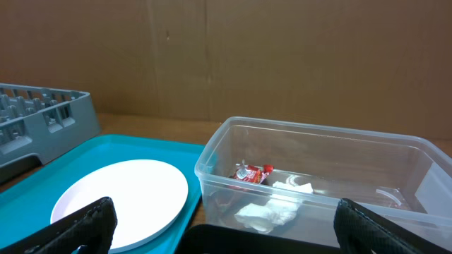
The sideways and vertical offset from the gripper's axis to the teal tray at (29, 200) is 0.308 m to the left and 0.184 m down.
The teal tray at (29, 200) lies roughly 0.412 m from the fingertips.
